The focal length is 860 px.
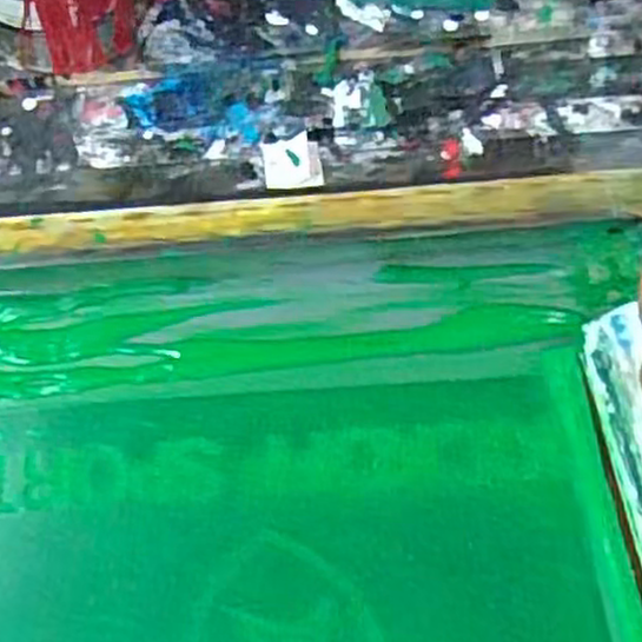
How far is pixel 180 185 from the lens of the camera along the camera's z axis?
0.507m

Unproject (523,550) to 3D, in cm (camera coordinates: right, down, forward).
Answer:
(9.6, 10.8, 46.5)

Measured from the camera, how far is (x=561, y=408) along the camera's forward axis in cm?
48.2

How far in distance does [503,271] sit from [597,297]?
0.165 feet

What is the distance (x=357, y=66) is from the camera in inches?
20.72

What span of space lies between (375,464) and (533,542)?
0.270ft

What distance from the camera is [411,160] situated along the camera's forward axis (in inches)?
20.50

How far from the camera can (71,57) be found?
471 mm

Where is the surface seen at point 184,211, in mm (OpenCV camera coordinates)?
(-74, -59, 456)

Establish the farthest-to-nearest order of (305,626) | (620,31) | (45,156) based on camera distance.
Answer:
(620,31) → (45,156) → (305,626)

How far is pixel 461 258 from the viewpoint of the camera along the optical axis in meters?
0.504

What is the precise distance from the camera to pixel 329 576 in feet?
1.500

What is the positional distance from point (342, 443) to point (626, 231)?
192mm

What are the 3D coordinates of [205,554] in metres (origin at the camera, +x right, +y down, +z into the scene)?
(-0.060, 0.114, 0.452)

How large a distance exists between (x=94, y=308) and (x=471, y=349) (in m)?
0.208

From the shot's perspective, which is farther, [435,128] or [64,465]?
[435,128]

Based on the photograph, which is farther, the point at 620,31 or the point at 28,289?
the point at 620,31

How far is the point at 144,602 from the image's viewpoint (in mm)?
443

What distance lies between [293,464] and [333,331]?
74 mm

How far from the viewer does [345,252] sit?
49.6cm

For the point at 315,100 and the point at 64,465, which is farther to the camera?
the point at 315,100

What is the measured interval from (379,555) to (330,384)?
86 mm

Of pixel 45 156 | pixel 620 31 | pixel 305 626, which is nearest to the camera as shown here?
pixel 305 626
